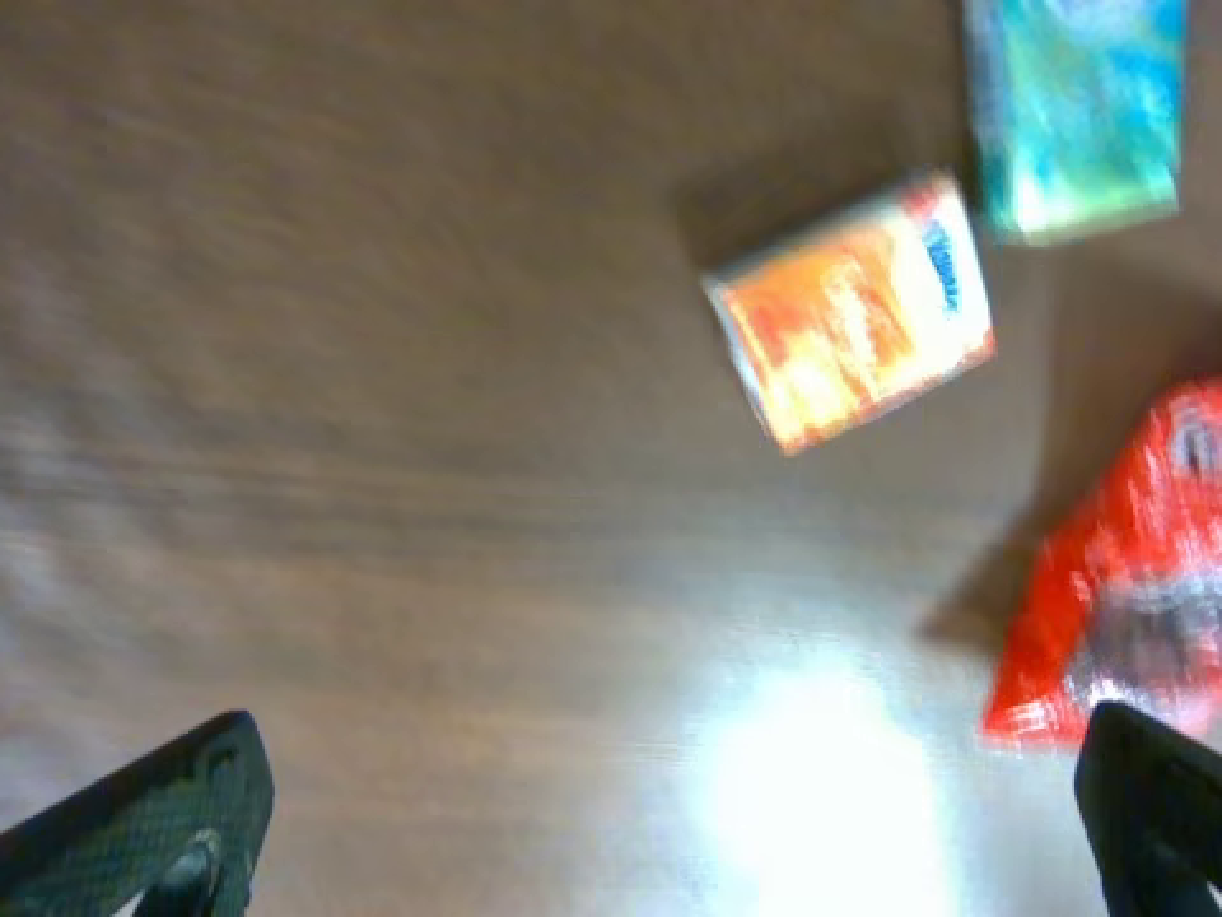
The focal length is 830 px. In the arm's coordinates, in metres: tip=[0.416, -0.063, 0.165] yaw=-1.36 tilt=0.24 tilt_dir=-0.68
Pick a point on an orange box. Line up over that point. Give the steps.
Orange box: pixel (856, 306)
Spot straight below the gripper: (571, 403)
Offset right in the image: about 0.080 m
Offset up in the image: about 0.032 m
Image right, in the arm's axes = (cos(yaw), sin(yaw)) = (cos(-1.36), sin(-1.36)) = (0.209, -0.978)
Image up, in the arm's axes = (-sin(yaw), cos(yaw)) = (0.978, 0.209)
Move = offset right * image right + offset up * image up = 0.080 * (0.209, -0.978) + 0.032 * (0.978, 0.209) = (0.048, -0.072) m
Goal = tip + move = (0.416, -0.063) + (0.048, -0.072) = (0.464, -0.135) m
Distance to move = sqrt(0.048^2 + (-0.072)^2) = 0.087 m
Lined up before the move (within 0.02 m)? 0.087 >= 0.02, so no
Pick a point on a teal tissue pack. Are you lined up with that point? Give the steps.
Teal tissue pack: pixel (1075, 59)
Spot straight below the gripper: (571, 403)
Offset right in the image: about 0.139 m
Offset up in the image: about 0.099 m
Image right, in the arm's axes = (cos(yaw), sin(yaw)) = (cos(-1.36), sin(-1.36)) = (0.209, -0.978)
Image up, in the arm's axes = (-sin(yaw), cos(yaw)) = (0.978, 0.209)
Move = offset right * image right + offset up * image up = 0.139 * (0.209, -0.978) + 0.099 * (0.978, 0.209) = (0.126, -0.115) m
Goal = tip + move = (0.416, -0.063) + (0.126, -0.115) = (0.542, -0.178) m
Distance to move = sqrt(0.126^2 + (-0.115)^2) = 0.171 m
Lined up (within 0.02 m)? 0.171 >= 0.02, so no
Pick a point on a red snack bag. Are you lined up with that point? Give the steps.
Red snack bag: pixel (1177, 564)
Spot straight below the gripper: (571, 403)
Offset right in the image: about 0.208 m
Offset up in the image: about -0.059 m
Image right, in the arm's axes = (cos(yaw), sin(yaw)) = (cos(-1.36), sin(-1.36)) = (0.209, -0.978)
Image up, in the arm's axes = (-sin(yaw), cos(yaw)) = (0.978, 0.209)
Move = offset right * image right + offset up * image up = 0.208 * (0.209, -0.978) + (-0.059) * (0.978, 0.209) = (-0.014, -0.216) m
Goal = tip + move = (0.416, -0.063) + (-0.014, -0.216) = (0.402, -0.279) m
Distance to move = sqrt((-0.014)^2 + (-0.216)^2) = 0.216 m
Lined up (within 0.02 m)? 0.216 >= 0.02, so no
